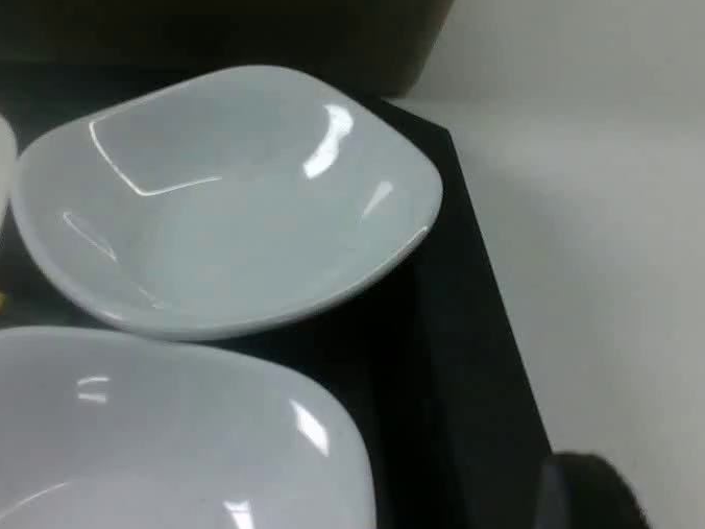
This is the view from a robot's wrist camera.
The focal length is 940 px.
Operator: What distance separates the dishes at pixel (94, 497) from the camera? Reply in plain English.
Robot: It's 0.245 m away.
Operator: Which one is more distant from the lens: point (535, 375) or point (495, 413)? Reply in plain English.
Robot: Farther: point (535, 375)
Operator: In this photo, does point (95, 255) lie less than 0.44 m from the point the shot was taken from? Answer yes or no.
Robot: yes
Operator: What distance is point (408, 189) from the camera at? Reply in plain English.
Robot: Estimated at 0.305 m.
Operator: Point (442, 224) is how far from the camera? Reply in plain English.
Robot: It's roughly 0.307 m from the lens.
Operator: depth from camera for point (582, 203)
Reply in plain English.
Robot: Point (582, 203) sits about 0.374 m away.
